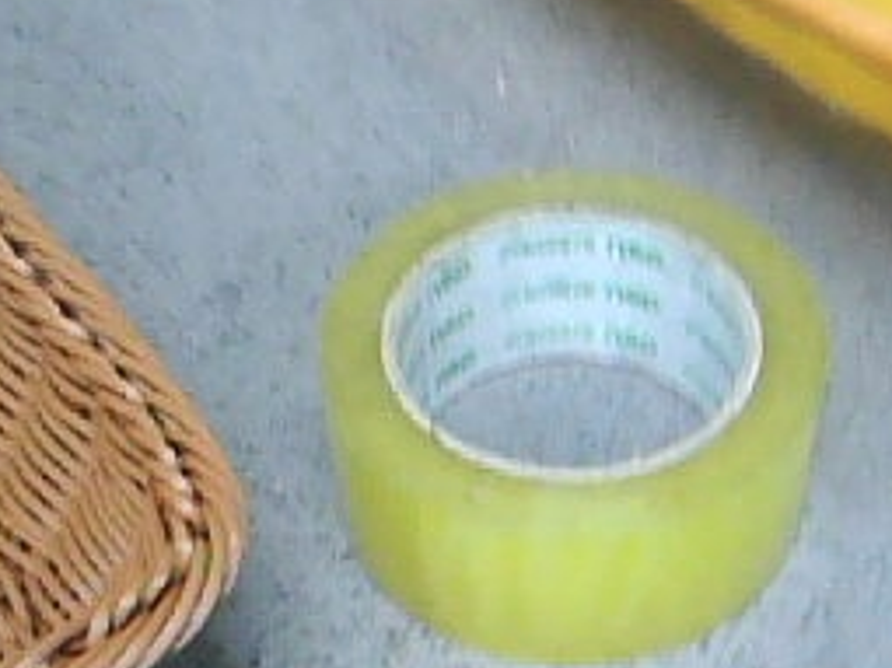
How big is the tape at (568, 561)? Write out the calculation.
True span ≈ 10.1 cm
Edges: (330, 417), (816, 417)
Span in pixels = 816 - 330 = 486 px
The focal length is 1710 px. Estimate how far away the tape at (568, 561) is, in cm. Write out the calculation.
Distance from the camera = focal length * true span / span in pixels = 1710 * 10.1 / 486 = 35.5 cm
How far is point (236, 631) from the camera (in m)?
0.376
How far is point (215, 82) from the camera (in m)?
0.496
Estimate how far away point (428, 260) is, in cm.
38.4
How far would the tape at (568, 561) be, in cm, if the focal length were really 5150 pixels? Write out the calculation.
Distance from the camera = focal length * true span / span in pixels = 5150 * 10.1 / 486 = 107.0 cm
